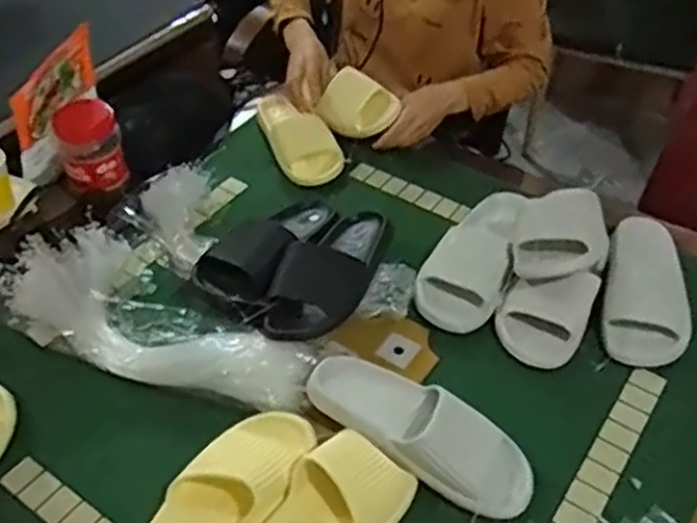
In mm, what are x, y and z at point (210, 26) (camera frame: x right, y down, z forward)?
(-240, -407, 1300)

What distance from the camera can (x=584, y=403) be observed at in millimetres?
848

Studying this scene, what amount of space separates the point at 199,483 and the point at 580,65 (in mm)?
2061

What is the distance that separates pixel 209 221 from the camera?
1071mm

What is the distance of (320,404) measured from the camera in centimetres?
80.8

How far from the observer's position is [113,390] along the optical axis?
89.9cm

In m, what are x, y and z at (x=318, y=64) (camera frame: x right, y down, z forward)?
(-0.049, -0.319, 1.215)

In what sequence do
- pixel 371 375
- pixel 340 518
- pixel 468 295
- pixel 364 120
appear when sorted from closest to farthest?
pixel 340 518
pixel 371 375
pixel 468 295
pixel 364 120

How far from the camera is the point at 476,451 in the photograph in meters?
0.79

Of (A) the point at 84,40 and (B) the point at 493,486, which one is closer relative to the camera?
(B) the point at 493,486

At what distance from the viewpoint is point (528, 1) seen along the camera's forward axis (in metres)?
1.21

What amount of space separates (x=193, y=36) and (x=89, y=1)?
186mm

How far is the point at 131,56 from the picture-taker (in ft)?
3.94

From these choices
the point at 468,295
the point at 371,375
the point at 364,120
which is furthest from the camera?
the point at 364,120

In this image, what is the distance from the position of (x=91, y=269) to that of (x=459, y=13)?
70.4cm

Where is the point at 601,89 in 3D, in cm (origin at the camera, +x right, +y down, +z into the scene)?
(80.5, -54.8, 239.9)

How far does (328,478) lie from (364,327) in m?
0.22

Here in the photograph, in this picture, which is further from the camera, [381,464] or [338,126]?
[338,126]

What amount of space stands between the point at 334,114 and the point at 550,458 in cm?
64.5

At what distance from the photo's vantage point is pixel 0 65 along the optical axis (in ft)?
3.79

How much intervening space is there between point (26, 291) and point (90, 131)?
0.834 feet

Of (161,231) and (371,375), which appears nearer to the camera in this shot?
(371,375)

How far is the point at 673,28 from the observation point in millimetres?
2072
